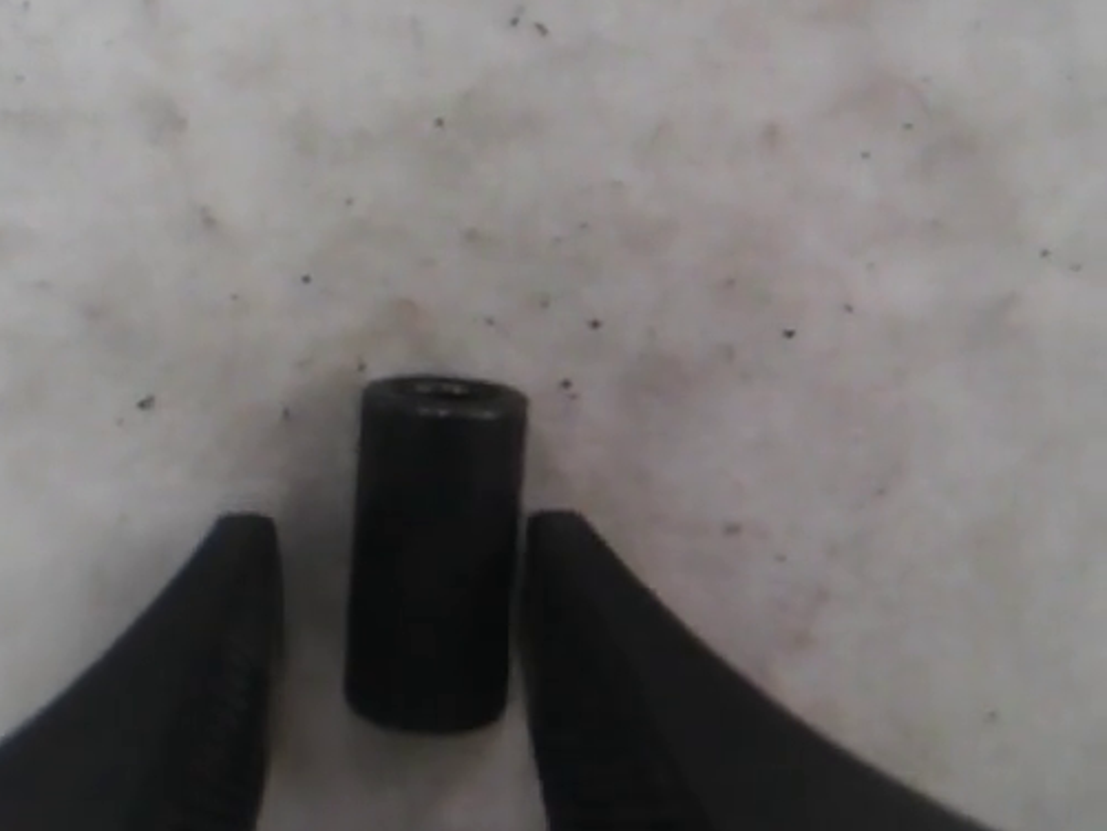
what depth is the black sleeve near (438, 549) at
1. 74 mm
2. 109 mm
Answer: 2
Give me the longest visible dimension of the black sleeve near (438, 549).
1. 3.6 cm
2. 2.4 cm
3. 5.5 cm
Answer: 1
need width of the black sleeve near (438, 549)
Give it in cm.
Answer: 1.7 cm
